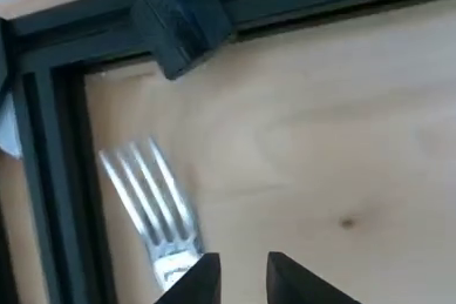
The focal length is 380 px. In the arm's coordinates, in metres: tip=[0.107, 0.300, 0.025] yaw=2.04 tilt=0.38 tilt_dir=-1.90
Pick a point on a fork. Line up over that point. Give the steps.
Fork: pixel (167, 227)
Where the gripper would land: (255, 249)
Offset right in the image ≈ -0.034 m
Offset up in the image ≈ 0.008 m
Image right, in the arm's axes = (cos(yaw), sin(yaw)) = (cos(2.04), sin(2.04)) = (-0.452, 0.892)
Image up, in the arm's axes = (-sin(yaw), cos(yaw)) = (-0.892, -0.452)
Move = offset right × image right + offset up × image up = -0.034 × (-0.452, 0.892) + 0.008 × (-0.892, -0.452) = (0.008, -0.034) m
Target = tip + move = (0.107, 0.300) + (0.008, -0.034) = (0.115, 0.266) m
Distance to move = √(0.008² + (-0.034)²) = 0.035 m
Lined up to begin with (within 0.02 m)? 0.035 ≥ 0.02, so no
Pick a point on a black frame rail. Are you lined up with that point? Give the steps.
Black frame rail: pixel (28, 55)
Where the gripper would land: (255, 249)
Offset right in the image ≈ -0.079 m
Offset up in the image ≈ 0.072 m
Image right, in the arm's axes = (cos(yaw), sin(yaw)) = (cos(2.04), sin(2.04)) = (-0.452, 0.892)
Image up, in the arm's axes = (-sin(yaw), cos(yaw)) = (-0.892, -0.452)
Move = offset right × image right + offset up × image up = -0.079 × (-0.452, 0.892) + 0.072 × (-0.892, -0.452) = (-0.029, -0.103) m
Target = tip + move = (0.107, 0.300) + (-0.029, -0.103) = (0.078, 0.197) m
Distance to move = √((-0.029)² + (-0.103)²) = 0.107 m
Lined up (within 0.02 m)? 0.107 ≥ 0.02, so no
